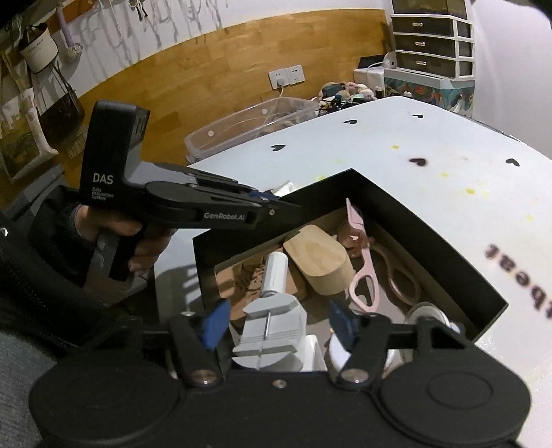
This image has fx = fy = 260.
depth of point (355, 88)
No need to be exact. 1.01 m
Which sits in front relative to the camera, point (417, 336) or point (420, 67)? point (417, 336)
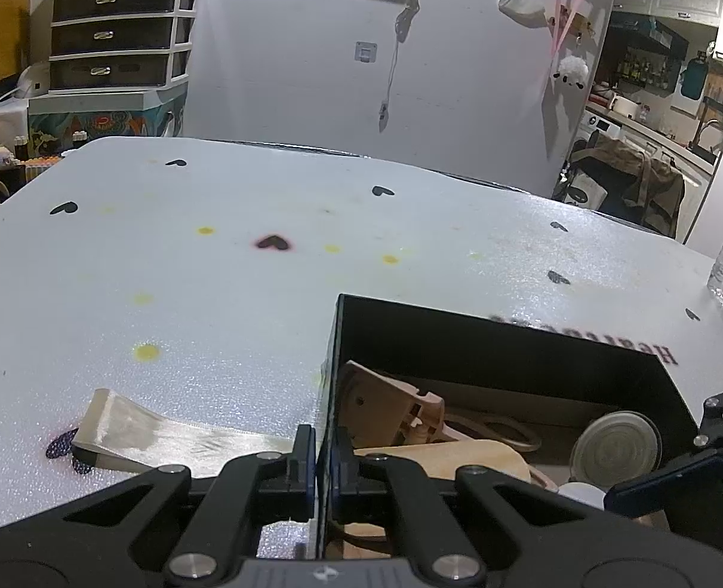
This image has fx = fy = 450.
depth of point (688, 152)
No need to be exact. 1.77 m
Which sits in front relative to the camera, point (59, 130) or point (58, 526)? point (58, 526)
